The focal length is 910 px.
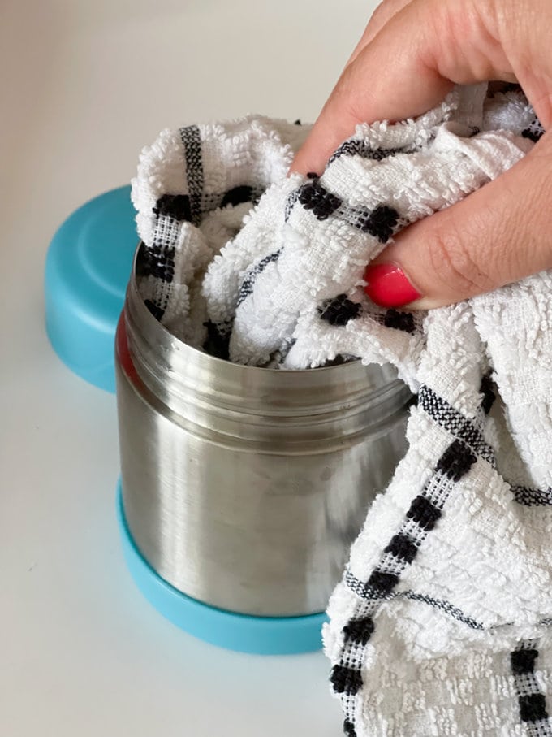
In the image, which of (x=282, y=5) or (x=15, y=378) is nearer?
(x=15, y=378)

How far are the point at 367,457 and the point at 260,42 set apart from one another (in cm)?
47

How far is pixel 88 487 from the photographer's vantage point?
0.41 m

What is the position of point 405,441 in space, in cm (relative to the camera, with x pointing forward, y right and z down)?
(30, 4, 2)

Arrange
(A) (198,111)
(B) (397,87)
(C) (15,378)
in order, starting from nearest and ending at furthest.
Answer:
(B) (397,87), (C) (15,378), (A) (198,111)

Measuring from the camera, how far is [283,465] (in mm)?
285

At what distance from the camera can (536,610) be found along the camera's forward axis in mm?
284

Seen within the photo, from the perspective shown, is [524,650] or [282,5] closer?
[524,650]

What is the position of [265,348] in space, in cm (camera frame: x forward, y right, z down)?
(29, 0, -1)

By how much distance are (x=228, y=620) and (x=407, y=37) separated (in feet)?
0.70

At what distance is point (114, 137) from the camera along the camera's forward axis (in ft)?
1.98

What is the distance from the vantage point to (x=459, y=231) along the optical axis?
0.25 meters

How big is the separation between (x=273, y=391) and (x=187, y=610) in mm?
121

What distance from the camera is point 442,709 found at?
1.01ft

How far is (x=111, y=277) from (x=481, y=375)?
23 cm

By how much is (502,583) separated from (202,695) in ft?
0.42

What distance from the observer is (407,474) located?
268 millimetres

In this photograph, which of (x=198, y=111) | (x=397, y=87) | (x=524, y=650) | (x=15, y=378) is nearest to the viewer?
(x=397, y=87)

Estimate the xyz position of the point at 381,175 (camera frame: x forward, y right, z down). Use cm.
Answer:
(25, 3, -5)

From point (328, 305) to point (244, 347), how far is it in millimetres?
45

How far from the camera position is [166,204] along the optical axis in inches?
11.5

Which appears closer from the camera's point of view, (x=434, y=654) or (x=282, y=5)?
(x=434, y=654)

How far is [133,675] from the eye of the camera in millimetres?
344
